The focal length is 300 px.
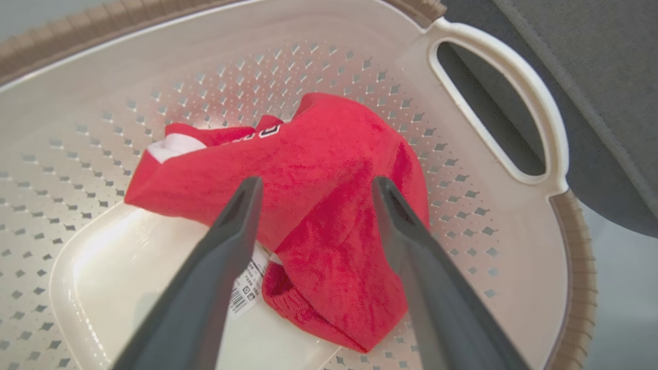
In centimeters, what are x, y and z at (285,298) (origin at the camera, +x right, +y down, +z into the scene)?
(-2.8, 7.4, 19.8)

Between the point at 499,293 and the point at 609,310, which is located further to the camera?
the point at 609,310

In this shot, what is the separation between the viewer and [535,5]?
21.4cm

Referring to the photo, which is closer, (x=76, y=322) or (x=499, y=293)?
(x=499, y=293)

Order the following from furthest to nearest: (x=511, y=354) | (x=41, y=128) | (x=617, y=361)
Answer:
(x=617, y=361)
(x=41, y=128)
(x=511, y=354)

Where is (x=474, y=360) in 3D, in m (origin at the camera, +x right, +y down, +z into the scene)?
(0.026, 0.032, 0.054)

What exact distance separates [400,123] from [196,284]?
16.5 cm

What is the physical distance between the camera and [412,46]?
164 millimetres

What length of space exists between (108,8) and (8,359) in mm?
194

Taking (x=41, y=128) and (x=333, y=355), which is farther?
(x=333, y=355)

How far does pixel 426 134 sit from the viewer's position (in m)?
0.188

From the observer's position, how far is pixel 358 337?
0.187 metres

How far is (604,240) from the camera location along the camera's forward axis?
0.376 metres

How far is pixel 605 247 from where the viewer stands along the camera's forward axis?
37.6cm

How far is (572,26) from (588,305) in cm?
19.7

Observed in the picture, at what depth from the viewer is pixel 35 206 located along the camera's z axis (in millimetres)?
167

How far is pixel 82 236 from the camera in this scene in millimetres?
206

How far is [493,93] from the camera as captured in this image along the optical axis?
308 millimetres

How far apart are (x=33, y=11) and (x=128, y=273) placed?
0.241 meters

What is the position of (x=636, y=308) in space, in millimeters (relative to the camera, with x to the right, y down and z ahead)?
(410, 166, 383)

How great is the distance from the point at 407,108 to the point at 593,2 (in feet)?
0.499

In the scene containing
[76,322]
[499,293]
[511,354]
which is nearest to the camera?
[511,354]

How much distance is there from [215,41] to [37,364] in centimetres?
21.6
